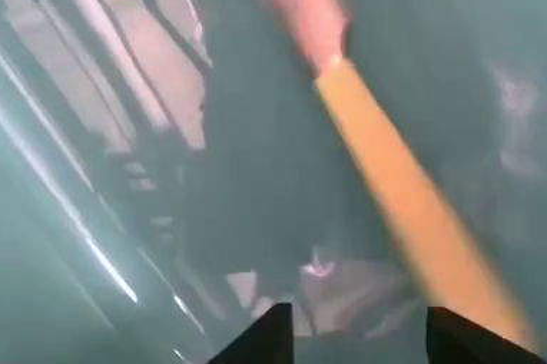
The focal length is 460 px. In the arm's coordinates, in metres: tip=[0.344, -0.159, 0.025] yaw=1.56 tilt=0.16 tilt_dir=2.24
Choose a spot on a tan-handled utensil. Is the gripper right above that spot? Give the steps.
Tan-handled utensil: pixel (413, 201)
Spot straight below the gripper: (355, 286)
Offset right in the image ≈ 0.015 m
Offset up in the image ≈ 0.024 m
Image right, in the arm's axes = (cos(yaw), sin(yaw)) = (cos(1.56), sin(1.56)) = (0.011, 1.000)
Image up, in the arm's axes = (-sin(yaw), cos(yaw)) = (-1.000, 0.011)
Move = offset right × image right + offset up × image up = 0.015 × (0.011, 1.000) + 0.024 × (-1.000, 0.011) = (-0.024, 0.015) m
New position = tip + move = (0.344, -0.159) + (-0.024, 0.015) = (0.320, -0.144) m
Length of the move = √((-0.024)² + 0.015²) = 0.028 m
Lined up (within 0.02 m)? 0.028 ≥ 0.02, so no
